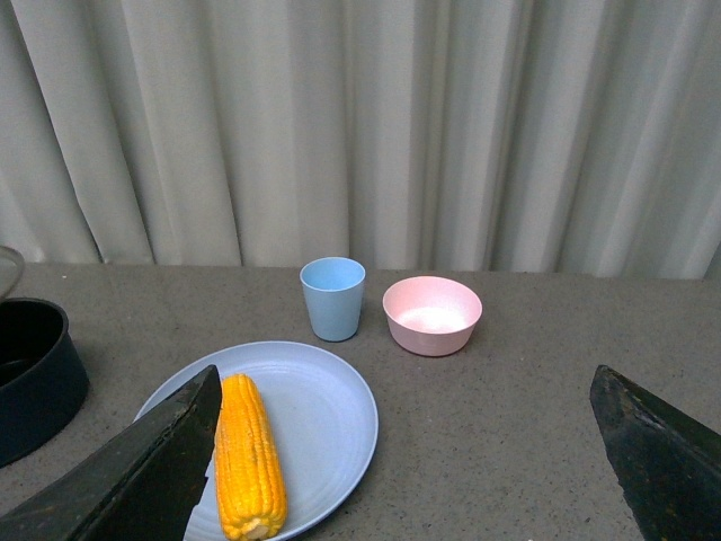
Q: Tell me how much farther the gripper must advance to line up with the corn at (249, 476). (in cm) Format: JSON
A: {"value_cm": 14.0}
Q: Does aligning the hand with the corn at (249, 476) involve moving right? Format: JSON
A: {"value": false}
